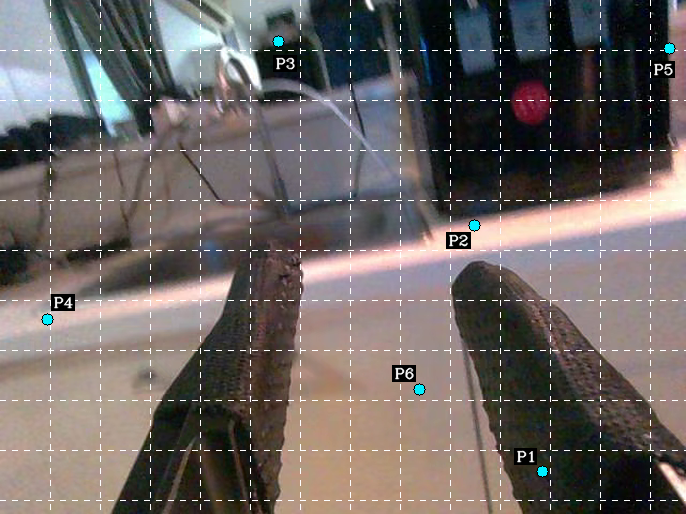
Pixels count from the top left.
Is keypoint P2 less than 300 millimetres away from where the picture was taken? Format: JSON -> {"answer": false}
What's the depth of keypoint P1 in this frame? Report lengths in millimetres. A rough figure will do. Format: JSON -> {"answer_mm": 66}
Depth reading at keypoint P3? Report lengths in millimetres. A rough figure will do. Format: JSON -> {"answer_mm": 972}
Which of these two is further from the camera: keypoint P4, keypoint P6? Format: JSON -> {"answer": "keypoint P4"}
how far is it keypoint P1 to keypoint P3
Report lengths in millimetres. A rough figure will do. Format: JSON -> {"answer_mm": 1069}
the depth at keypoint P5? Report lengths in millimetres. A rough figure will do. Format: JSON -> {"answer_mm": 470}
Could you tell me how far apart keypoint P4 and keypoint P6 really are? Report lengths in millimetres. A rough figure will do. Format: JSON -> {"answer_mm": 473}
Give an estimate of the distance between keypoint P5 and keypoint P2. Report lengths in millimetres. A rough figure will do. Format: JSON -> {"answer_mm": 287}
